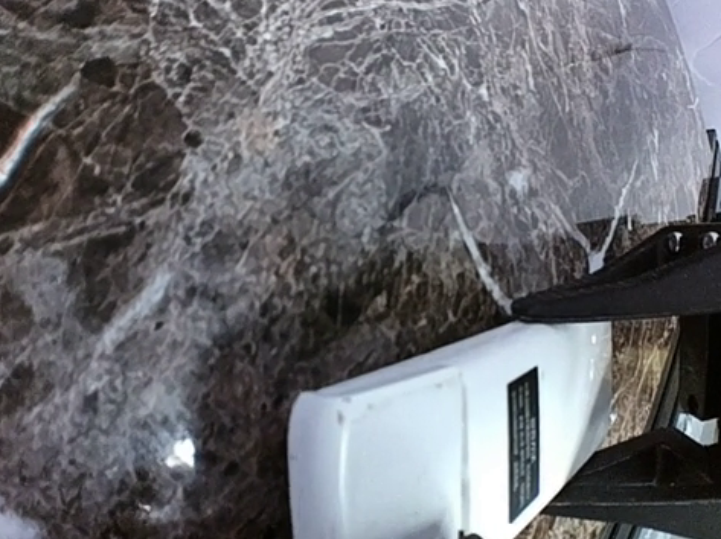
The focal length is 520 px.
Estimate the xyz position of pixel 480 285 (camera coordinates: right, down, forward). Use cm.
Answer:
(3.4, 0.4, 14.4)

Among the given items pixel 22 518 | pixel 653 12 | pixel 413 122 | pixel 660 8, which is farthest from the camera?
pixel 660 8

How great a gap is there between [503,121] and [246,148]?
97 millimetres

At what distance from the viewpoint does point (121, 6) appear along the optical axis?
7.8 cm

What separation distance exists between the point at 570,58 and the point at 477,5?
0.243 feet

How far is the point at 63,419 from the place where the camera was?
2.72 inches

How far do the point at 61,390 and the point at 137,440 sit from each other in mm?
15

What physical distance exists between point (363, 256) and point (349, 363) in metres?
0.023

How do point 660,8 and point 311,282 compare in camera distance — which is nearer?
point 311,282

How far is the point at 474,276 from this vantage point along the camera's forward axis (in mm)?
142

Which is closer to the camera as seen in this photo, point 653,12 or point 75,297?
point 75,297

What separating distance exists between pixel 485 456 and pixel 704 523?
81 millimetres

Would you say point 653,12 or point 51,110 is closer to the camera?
point 51,110

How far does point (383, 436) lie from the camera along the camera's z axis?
0.267ft

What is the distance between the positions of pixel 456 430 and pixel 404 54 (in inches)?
3.67

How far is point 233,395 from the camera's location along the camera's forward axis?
90 millimetres

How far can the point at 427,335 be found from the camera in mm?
126

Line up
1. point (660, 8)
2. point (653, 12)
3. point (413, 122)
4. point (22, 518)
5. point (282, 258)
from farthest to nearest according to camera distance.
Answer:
point (660, 8)
point (653, 12)
point (413, 122)
point (282, 258)
point (22, 518)

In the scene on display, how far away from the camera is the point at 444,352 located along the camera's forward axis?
0.344 feet

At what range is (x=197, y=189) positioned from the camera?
3.47 inches

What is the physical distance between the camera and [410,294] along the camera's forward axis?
0.406ft

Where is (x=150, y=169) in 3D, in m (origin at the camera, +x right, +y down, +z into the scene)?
(-0.035, -0.017, 0.082)

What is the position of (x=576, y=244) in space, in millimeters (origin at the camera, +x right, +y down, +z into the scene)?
(84, -10, 192)
